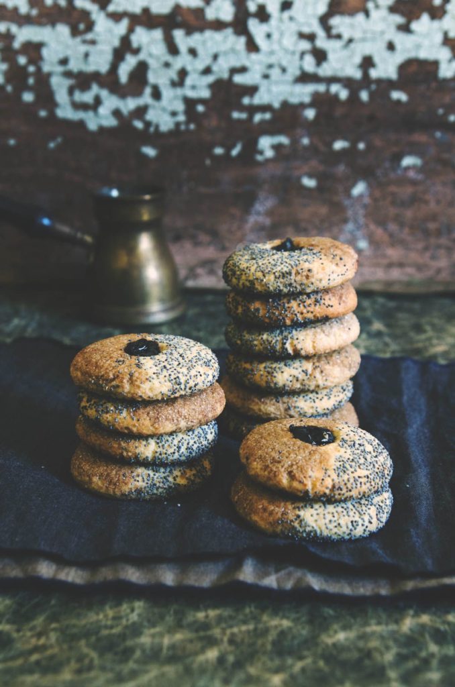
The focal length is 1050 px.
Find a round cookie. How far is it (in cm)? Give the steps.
Position in the image: (309, 514)
Endpoints: (233, 504), (386, 520)
Span in the image = √((386 - 233)² + (520 - 504)²) = 154 px
Actual span ≈ 5.9 cm
Distance = focal length · actual span / span in the image = 1050 · 5.9 / 154 = 40.2 cm
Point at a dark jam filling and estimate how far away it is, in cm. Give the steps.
Position in the image: (312, 434)
Endpoints: (289, 429), (334, 439)
Span in the image = √((334 - 289)² + (439 - 429)²) = 46 px
Actual span ≈ 1.8 cm
Distance = focal length · actual span / span in the image = 1050 · 1.8 / 46 = 41.1 cm
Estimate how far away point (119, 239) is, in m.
0.62
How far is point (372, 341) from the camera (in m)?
0.62
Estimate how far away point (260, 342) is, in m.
0.46
